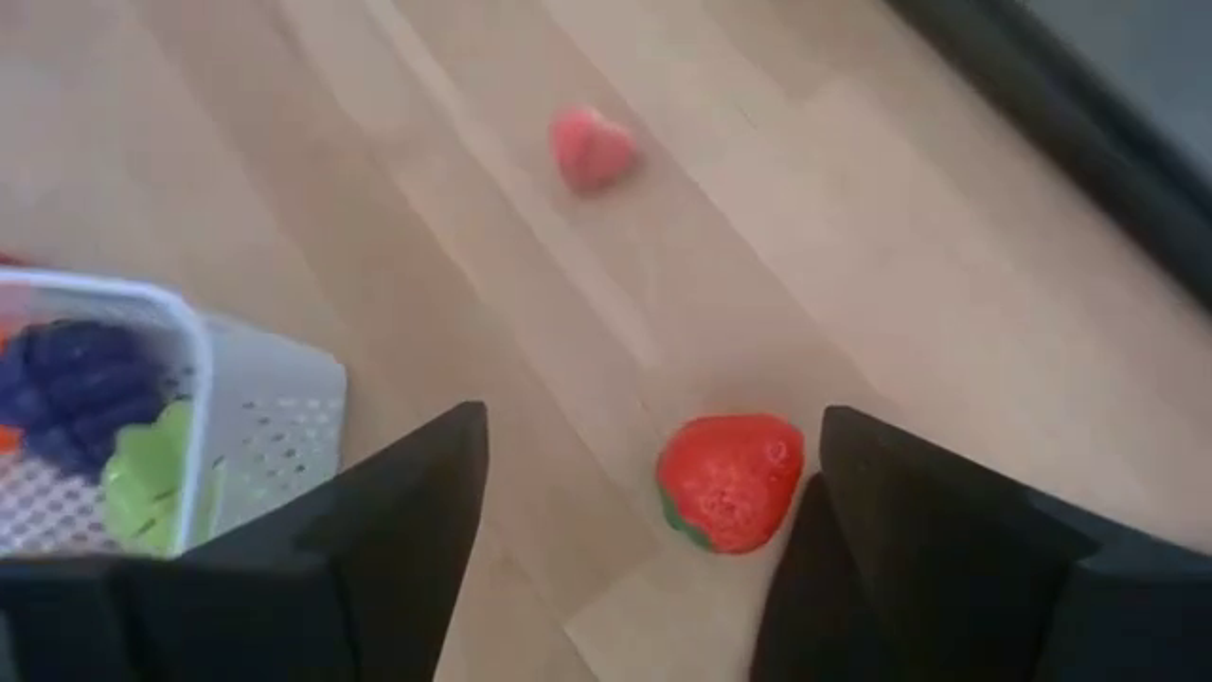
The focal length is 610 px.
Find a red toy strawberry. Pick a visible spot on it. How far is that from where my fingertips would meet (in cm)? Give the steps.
Where the fingertips would meet: pixel (663, 440), depth ~ 10.9 cm
Red toy strawberry: pixel (730, 466), depth ~ 18.6 cm
Forward = object depth - fingertip depth = 18.6 - 10.9 = 7.7 cm
Right of the fingertips ~ 2.8 cm
Down from the fingertips ~ 2.1 cm
Distance = sqrt(forward**2 + right**2 + down**2) = sqrt(7.7**2 + 2.8**2 + 2.1**2) = 8.5 cm
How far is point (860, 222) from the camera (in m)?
0.23
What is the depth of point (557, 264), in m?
0.24
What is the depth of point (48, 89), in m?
0.29
